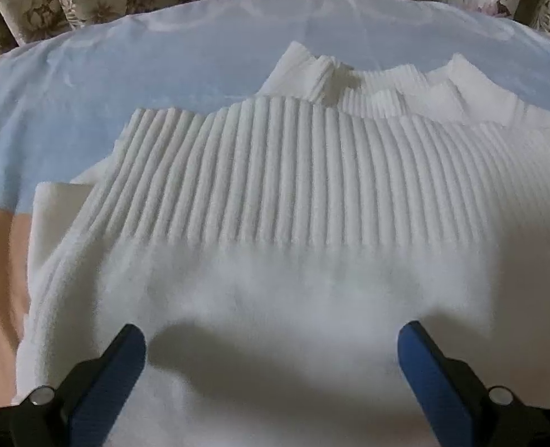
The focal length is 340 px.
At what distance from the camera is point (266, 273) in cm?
13.3

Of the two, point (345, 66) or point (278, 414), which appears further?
point (345, 66)

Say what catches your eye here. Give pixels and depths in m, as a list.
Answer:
- white sweater [269, 253]: 0.136 m

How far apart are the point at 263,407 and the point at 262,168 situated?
0.102 meters

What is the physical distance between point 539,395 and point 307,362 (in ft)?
0.354

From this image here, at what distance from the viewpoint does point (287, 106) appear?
17.5 cm

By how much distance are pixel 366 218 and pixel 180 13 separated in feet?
0.867

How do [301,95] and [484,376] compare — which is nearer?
[484,376]

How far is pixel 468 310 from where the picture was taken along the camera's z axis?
121mm

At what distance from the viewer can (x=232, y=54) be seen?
23.1 cm

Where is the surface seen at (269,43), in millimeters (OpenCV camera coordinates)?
(-3, -138, 237)

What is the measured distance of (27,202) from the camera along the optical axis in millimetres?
177

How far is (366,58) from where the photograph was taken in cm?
22.4

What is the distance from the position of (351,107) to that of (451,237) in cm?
10.0

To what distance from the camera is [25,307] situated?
145mm

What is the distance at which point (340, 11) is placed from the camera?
0.851 ft

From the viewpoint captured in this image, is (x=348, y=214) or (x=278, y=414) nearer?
(x=278, y=414)

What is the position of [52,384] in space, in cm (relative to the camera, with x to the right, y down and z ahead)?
(-8.0, 5.8, 9.3)
